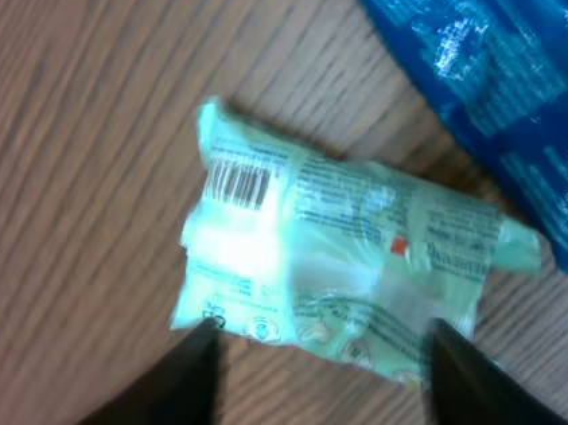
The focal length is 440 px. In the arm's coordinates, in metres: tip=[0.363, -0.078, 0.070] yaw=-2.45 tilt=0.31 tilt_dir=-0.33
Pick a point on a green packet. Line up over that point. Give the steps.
Green packet: pixel (342, 250)
Going straight down, the gripper lands at: (346, 263)
Error right in the image ≈ -0.001 m
Error up in the image ≈ 0.005 m
Image right, in the arm's axes = (cos(yaw), sin(yaw)) = (cos(-2.45), sin(-2.45)) = (-0.770, -0.638)
Image up, in the arm's axes = (-sin(yaw), cos(yaw)) = (0.638, -0.770)
Move = error right × image right + error up × image up = -0.001 × (-0.770, -0.638) + 0.005 × (0.638, -0.770) = (0.004, -0.003) m
New position = tip + move = (0.363, -0.078) + (0.004, -0.003) = (0.367, -0.081) m
Length of the move = √(0.004² + (-0.003)²) = 0.005 m
Lined up before moving (within 0.02 m)? 0.005 < 0.02, so yes
